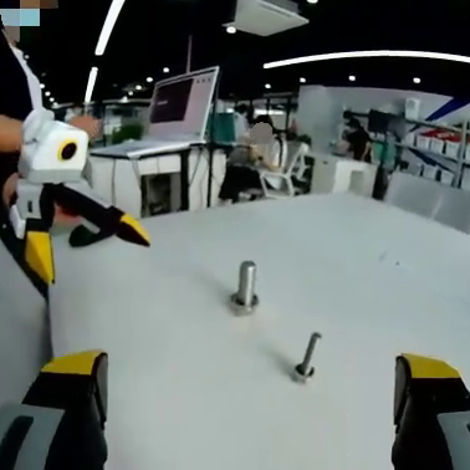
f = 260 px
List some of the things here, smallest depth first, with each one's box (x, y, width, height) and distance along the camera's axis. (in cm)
- silver metal bolt: [293, 332, 28, 51], 22.4 cm
- silver metal bolt: [230, 261, 29, 55], 32.0 cm
- gray chair: [384, 172, 60, 47], 91.4 cm
- white desk: [307, 152, 70, 44], 314.0 cm

